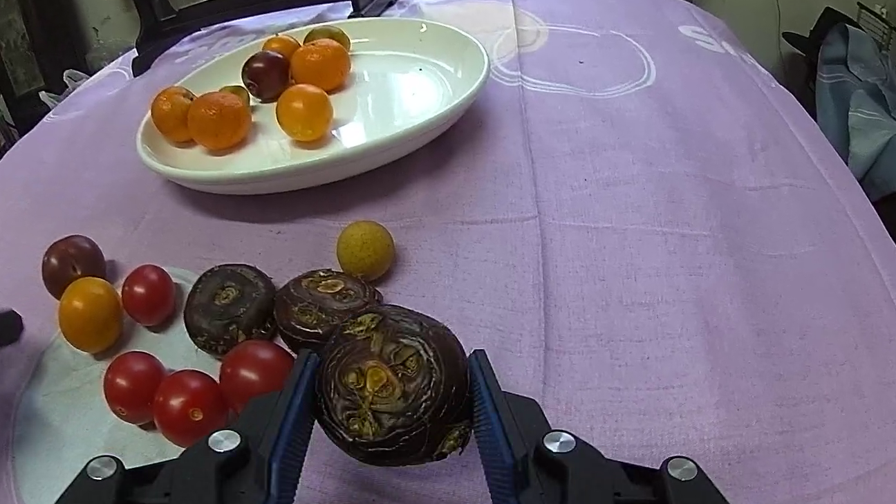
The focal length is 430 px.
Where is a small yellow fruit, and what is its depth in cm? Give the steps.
Position in the image: (366, 245)
Edge pixels: (337, 240), (394, 259)
Apparent span = sqrt((394 - 337)**2 + (259 - 240)**2) = 60 px
True span ~ 2.5 cm
Depth = focal length * true span / apparent span = 430 * 2.5 / 60 = 17.9 cm
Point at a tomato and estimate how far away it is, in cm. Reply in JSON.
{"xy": [258, 367], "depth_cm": 13.4}
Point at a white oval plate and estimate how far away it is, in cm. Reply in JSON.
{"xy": [416, 77], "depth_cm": 31.0}
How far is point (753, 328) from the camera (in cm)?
13.2
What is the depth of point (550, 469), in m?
0.070
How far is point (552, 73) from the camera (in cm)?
29.0
